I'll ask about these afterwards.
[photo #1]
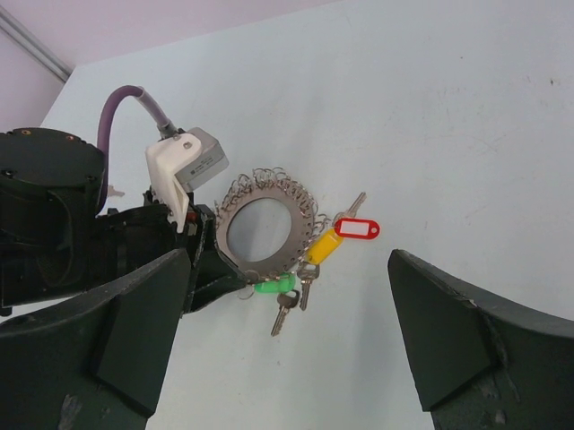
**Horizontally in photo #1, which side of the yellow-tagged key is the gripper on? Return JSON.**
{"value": "left"}

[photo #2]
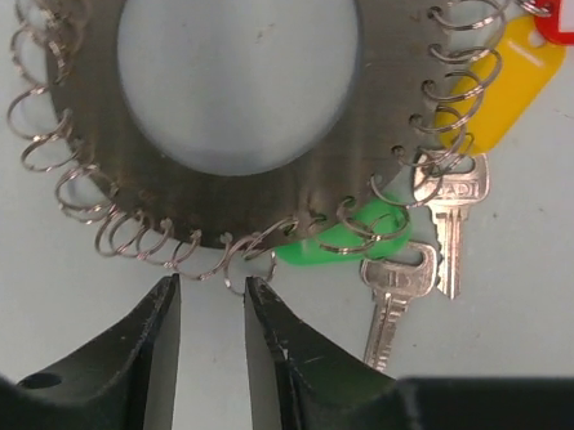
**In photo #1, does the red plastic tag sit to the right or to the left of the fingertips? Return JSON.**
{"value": "right"}

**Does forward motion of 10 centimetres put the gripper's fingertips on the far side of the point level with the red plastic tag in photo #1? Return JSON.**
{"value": false}

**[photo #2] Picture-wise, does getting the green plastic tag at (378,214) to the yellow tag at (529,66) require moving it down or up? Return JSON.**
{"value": "up"}

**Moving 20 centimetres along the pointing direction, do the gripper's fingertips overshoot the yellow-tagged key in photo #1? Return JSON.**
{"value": true}

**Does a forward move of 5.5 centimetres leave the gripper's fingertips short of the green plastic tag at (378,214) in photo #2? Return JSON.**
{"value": false}

